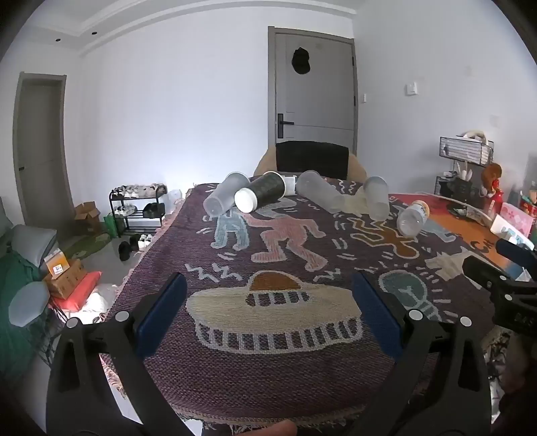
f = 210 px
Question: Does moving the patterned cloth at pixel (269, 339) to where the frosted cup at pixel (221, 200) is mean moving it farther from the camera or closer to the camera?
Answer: farther

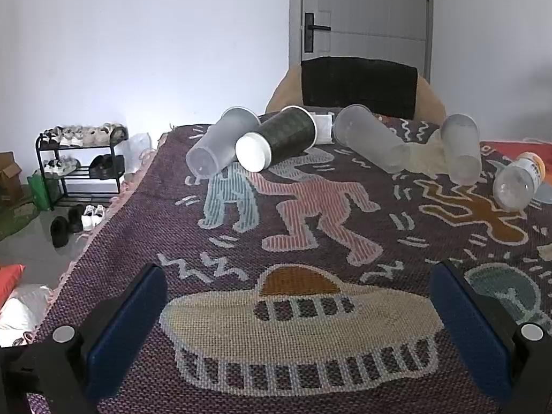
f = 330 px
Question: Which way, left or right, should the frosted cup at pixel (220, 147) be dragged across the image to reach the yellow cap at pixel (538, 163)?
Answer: right

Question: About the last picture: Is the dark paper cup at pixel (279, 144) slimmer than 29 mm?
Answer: no

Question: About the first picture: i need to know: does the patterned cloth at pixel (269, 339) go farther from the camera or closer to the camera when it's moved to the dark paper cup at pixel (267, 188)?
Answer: farther

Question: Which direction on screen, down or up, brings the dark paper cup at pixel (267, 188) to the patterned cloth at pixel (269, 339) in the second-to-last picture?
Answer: down

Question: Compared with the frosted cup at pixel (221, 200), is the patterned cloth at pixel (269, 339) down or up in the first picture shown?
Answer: down

